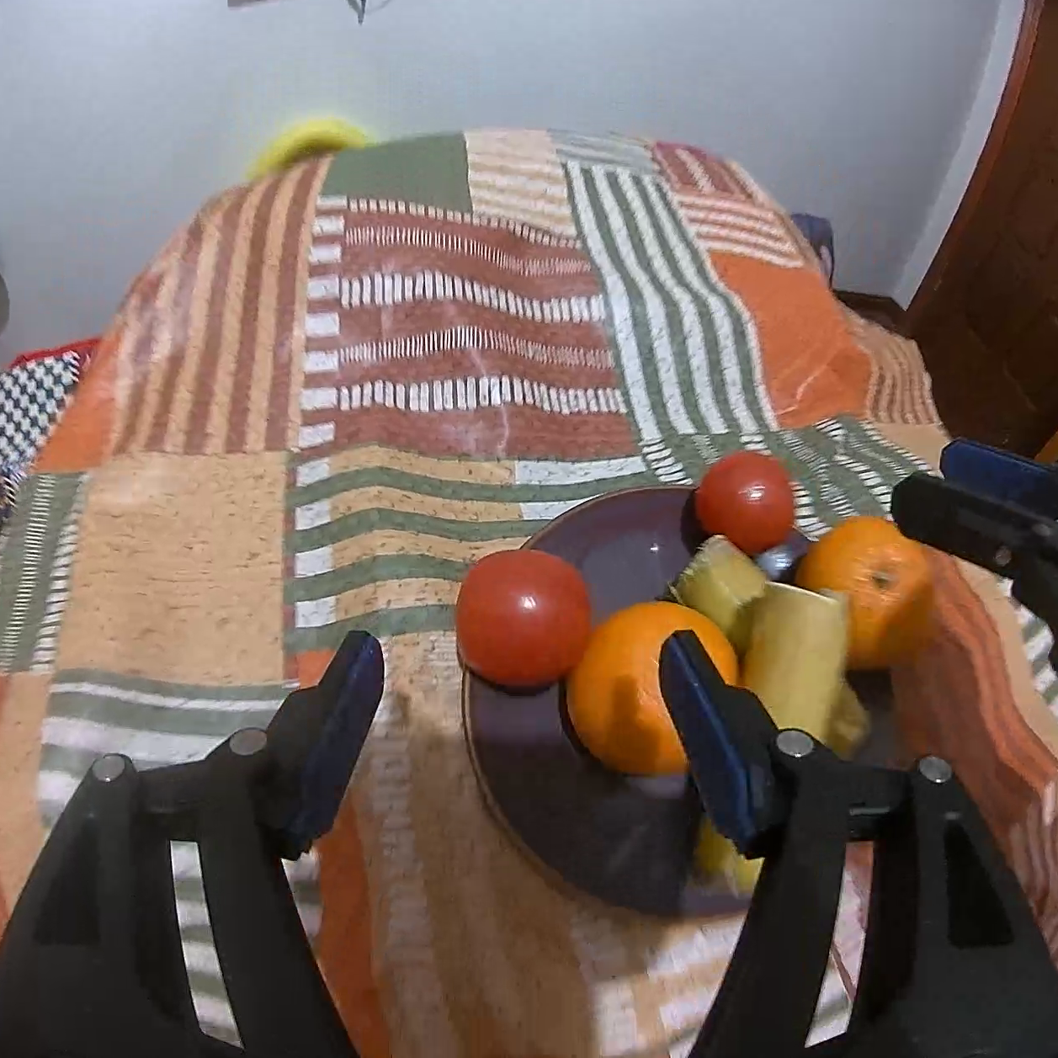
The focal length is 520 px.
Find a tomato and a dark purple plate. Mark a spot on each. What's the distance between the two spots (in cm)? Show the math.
Tomato: pixel (524, 615), depth ≈ 16.0 cm
Dark purple plate: pixel (614, 835), depth ≈ 15.8 cm
Offset across the image ≈ 9.1 cm
Depth offset = 16.0 − 15.8 = 0.2 cm
Straight-line distance = √(offset across the image² + depth offset²) = √(9.1² + 0.2²) = 9.1 cm
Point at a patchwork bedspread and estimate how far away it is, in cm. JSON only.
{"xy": [389, 357], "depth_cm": 28.1}
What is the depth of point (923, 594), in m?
0.16
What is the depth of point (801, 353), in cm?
32.5
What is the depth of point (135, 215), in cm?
75.1
